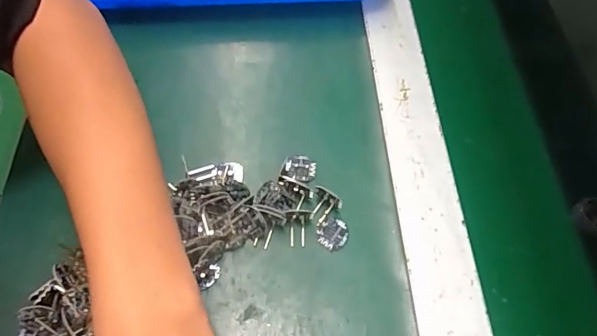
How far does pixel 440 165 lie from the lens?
1.221 ft

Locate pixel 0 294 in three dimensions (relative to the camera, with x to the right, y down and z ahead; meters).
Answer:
(-0.201, 0.085, 0.311)

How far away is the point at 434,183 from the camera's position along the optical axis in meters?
0.364

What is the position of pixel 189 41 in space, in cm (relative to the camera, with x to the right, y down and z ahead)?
(-10.2, -11.9, 43.3)

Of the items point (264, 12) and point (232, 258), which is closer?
point (232, 258)

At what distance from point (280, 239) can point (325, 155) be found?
0.262 ft

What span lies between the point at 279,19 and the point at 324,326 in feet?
0.951

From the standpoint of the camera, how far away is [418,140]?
0.387 metres

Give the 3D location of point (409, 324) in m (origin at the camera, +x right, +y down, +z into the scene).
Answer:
(0.074, 0.105, 0.310)

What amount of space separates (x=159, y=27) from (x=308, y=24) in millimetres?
144

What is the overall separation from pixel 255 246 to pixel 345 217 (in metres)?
0.071

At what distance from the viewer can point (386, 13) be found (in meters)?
0.465

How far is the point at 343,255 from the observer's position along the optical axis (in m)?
0.332

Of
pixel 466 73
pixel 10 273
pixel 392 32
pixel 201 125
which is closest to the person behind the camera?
pixel 10 273

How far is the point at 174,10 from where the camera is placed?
1.476 feet

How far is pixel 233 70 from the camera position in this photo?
0.415 meters

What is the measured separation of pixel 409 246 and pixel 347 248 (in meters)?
0.045

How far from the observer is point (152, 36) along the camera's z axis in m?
0.433

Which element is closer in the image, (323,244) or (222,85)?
(323,244)

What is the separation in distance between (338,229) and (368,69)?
0.159 m

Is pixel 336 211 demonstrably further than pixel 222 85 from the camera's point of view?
No

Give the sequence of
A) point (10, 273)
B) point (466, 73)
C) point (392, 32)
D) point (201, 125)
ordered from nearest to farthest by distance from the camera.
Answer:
point (10, 273)
point (201, 125)
point (392, 32)
point (466, 73)

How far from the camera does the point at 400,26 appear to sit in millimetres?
454
